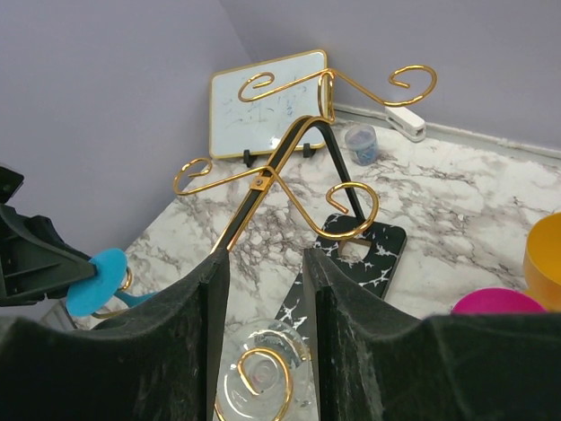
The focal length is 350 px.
Please compute the straight-line distance between the surface at column 468, row 161 and the surface at column 137, row 237.
about 74.7 centimetres
The surface at column 169, row 281 is how far from the surface at column 29, row 374?
about 71.2 centimetres
distance camera the surface at column 468, row 161
about 60.6 centimetres
Estimate how far from the lens the surface at column 29, row 374 is.
about 3.5 centimetres
Guess how far the surface at column 485, row 163 is from the lens.
about 58.9 centimetres
